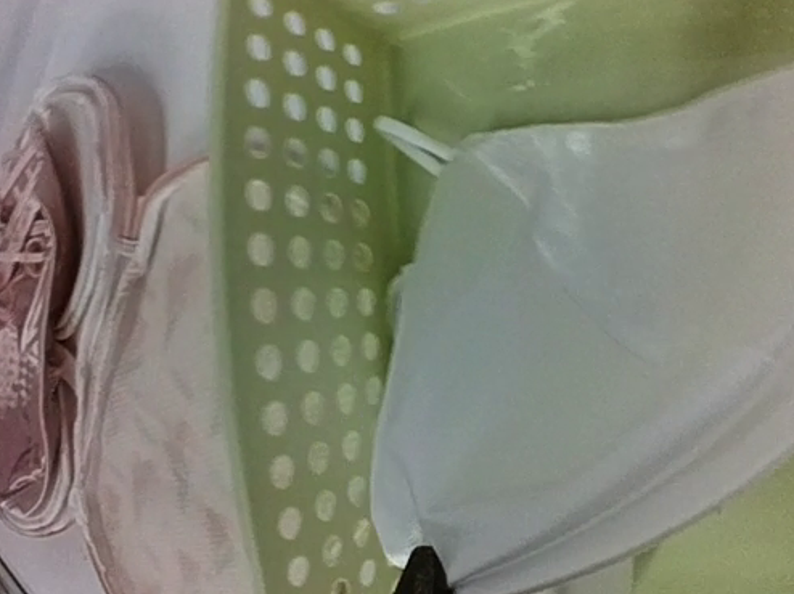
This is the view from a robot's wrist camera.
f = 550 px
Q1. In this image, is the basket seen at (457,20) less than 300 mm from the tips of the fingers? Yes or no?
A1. yes

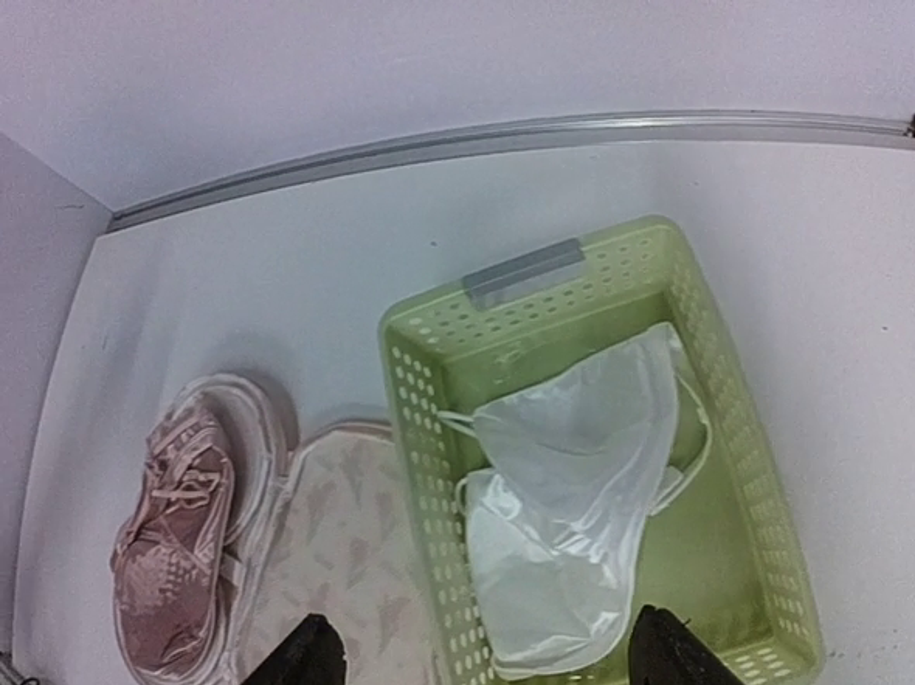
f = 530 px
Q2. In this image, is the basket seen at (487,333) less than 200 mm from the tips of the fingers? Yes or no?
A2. no

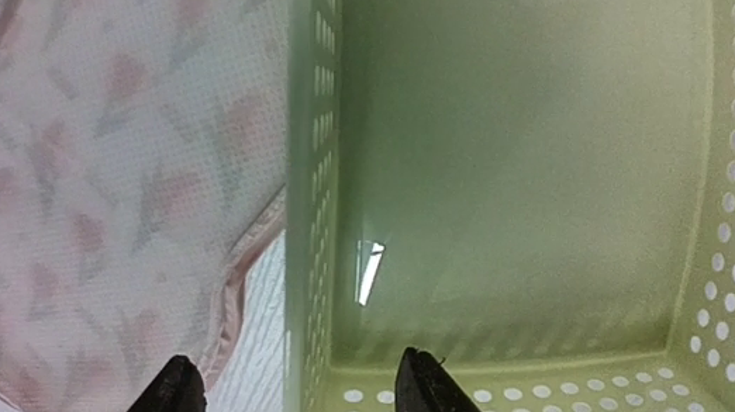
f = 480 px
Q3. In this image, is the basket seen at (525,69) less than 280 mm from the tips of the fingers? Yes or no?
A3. yes

